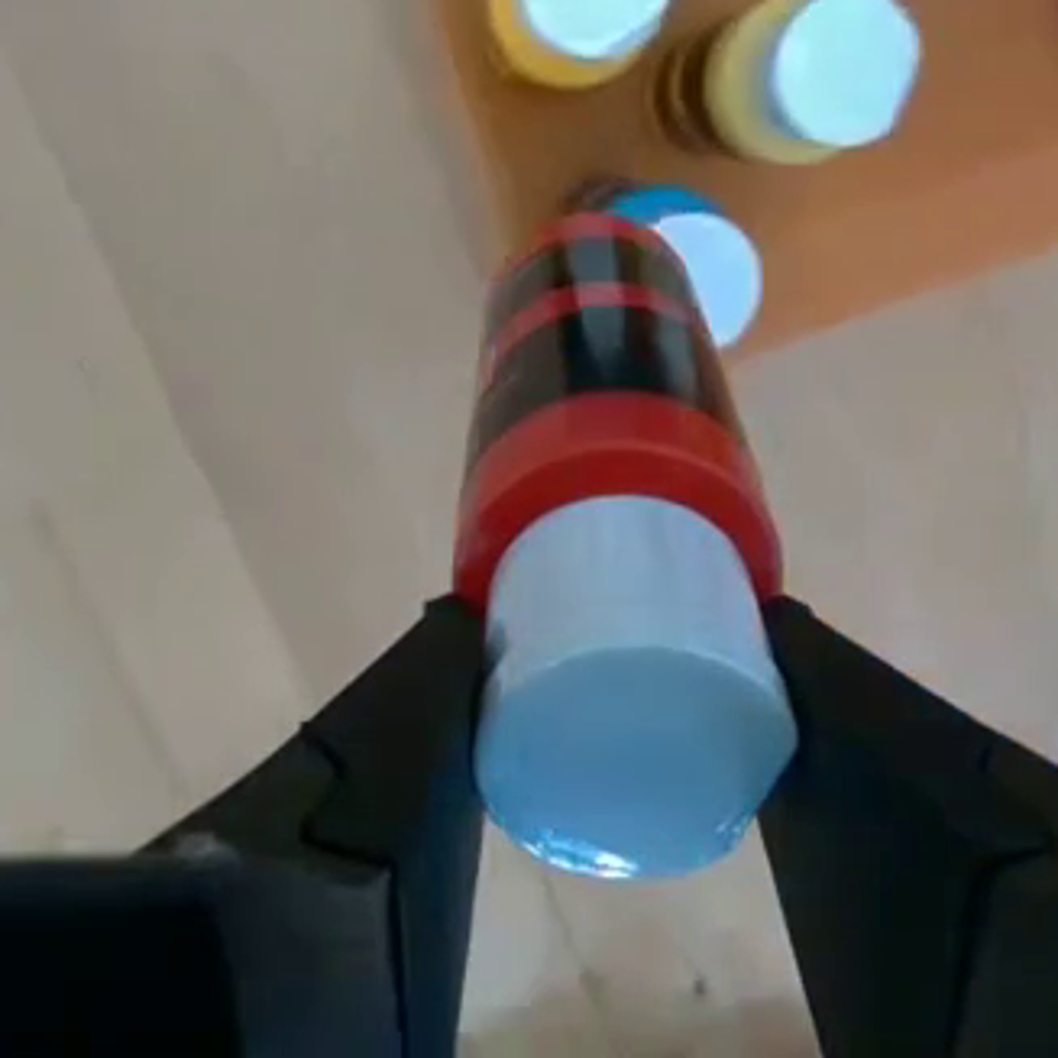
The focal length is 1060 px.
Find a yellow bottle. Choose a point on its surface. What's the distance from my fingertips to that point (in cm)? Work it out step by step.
Where the fingertips would meet: pixel (627, 646), depth ~ 10.9 cm
Yellow bottle: pixel (784, 85), depth ~ 18.9 cm
Forward = object depth - fingertip depth = 18.9 - 10.9 = 8.0 cm
Right of the fingertips ~ 3.6 cm
Down from the fingertips ~ -8.7 cm
Straight-line distance = sqrt(forward**2 + right**2 + down**2) = sqrt(8.0**2 + 3.6**2 + (-8.7)**2) = 12.4 cm
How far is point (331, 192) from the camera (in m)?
0.283
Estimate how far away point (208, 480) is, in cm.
30.3
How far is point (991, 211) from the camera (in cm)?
30.1
